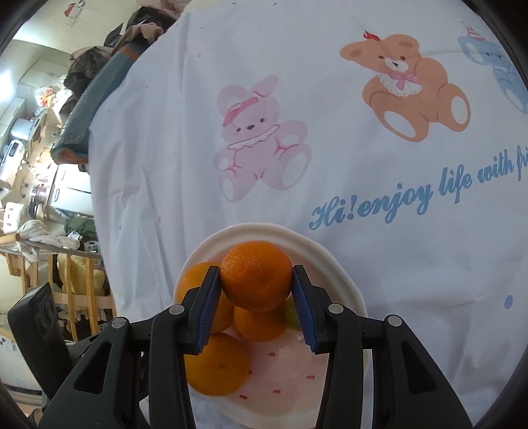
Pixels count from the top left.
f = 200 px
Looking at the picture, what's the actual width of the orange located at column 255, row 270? Best guess: 0.040 m.
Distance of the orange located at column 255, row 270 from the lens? I'd estimate 0.105 m.
